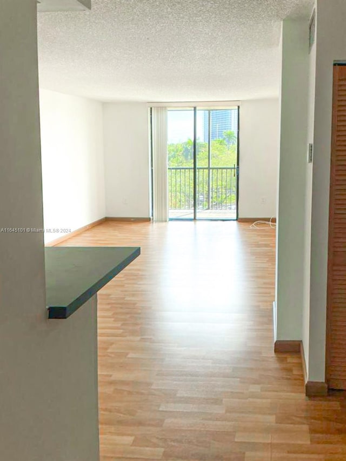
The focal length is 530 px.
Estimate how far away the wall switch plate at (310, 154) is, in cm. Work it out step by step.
Endpoints: (310, 143), (310, 163)
Real size ≈ 11.5 cm
Size in the image = 163 − 143 = 20 px
Depth = focal length × real size / size in the image = 530 × 11.5 / 20 = 304.8 cm
